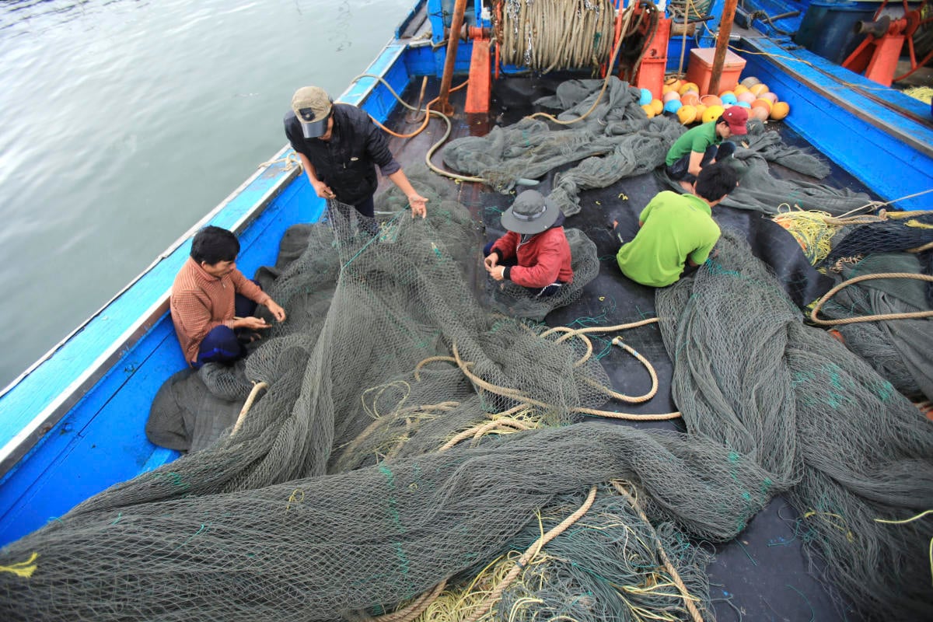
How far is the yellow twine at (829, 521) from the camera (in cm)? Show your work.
Edges: (801, 516), (852, 531)
True size ≈ 24.5 cm
Size in the image = sqrt((852 - 801)^2 + (531 - 516)^2) = 53 px
Focal length ≈ 420 px
Distance = focal length * true size / size in the image = 420 * 24.5 / 53 = 194.2 cm
